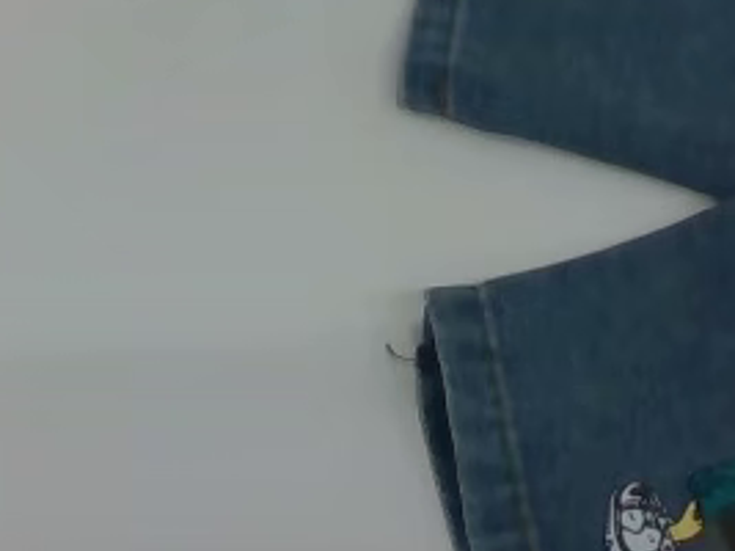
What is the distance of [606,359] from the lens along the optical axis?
50.3 centimetres

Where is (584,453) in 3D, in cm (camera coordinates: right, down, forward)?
(6.2, 5.1, 48.3)

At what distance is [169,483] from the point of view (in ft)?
1.571

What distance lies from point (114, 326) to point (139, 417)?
3.3cm

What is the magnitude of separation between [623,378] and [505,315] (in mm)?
40

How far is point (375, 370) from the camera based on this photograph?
50.6 cm

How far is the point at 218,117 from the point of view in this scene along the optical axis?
558mm

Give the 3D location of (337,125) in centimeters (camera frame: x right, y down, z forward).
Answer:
(-1.0, -5.0, 56.0)

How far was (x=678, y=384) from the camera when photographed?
49.8 centimetres

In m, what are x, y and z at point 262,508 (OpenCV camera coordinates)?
(-0.030, 0.066, 0.477)

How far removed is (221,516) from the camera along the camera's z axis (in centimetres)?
47.4

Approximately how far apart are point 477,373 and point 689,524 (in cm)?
7.4

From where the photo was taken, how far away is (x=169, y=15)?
1.913 ft

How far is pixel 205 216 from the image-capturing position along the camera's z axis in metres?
0.534

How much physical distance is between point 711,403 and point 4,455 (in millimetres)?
204

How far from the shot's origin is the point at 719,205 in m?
0.535

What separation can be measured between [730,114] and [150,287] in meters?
0.199
